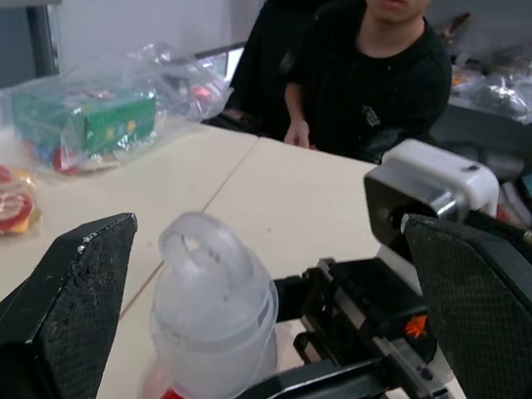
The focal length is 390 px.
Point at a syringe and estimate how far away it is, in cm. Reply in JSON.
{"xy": [213, 304], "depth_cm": 12.7}
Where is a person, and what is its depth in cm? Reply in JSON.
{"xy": [369, 69], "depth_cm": 89.3}
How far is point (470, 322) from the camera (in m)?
0.075
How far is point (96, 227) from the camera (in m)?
0.085
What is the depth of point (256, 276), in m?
0.138
